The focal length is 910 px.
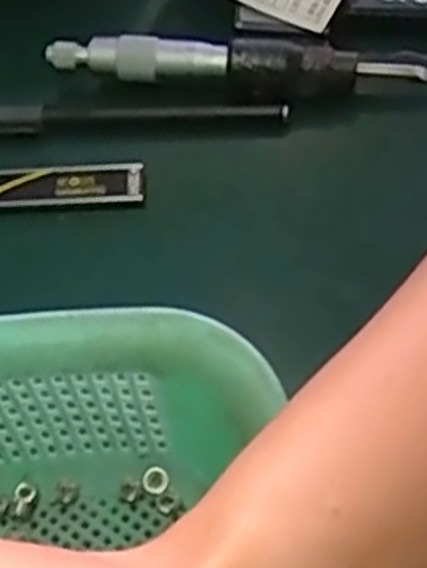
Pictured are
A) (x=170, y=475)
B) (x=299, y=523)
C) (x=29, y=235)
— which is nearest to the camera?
(x=299, y=523)

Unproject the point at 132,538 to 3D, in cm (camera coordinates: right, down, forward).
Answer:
(-2.7, 8.4, 29.9)

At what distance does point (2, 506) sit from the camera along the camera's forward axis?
30.0 centimetres

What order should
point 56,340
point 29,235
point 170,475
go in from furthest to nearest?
point 29,235
point 170,475
point 56,340

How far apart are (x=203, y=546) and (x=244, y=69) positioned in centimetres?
23.1

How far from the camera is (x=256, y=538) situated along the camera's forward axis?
0.174m

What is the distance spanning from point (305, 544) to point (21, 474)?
0.152 metres

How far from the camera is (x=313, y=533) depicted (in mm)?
181

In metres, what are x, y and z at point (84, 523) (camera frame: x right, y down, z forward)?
(-0.043, 0.080, 0.301)

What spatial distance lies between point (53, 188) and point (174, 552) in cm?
21.2

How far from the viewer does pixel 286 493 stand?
183 mm

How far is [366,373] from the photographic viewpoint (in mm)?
213

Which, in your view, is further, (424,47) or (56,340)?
(424,47)

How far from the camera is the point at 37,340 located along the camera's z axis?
25.6 cm

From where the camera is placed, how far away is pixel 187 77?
0.367 meters

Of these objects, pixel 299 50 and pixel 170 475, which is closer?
pixel 170 475

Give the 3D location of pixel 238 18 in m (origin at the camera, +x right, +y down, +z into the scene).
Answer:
(0.010, -0.106, 0.371)

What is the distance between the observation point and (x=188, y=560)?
16.9 centimetres

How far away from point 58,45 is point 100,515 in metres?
0.185

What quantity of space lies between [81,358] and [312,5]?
18.9 cm

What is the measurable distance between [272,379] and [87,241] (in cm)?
13.4

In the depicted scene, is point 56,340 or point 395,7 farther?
point 395,7

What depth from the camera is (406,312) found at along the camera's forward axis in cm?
23.0
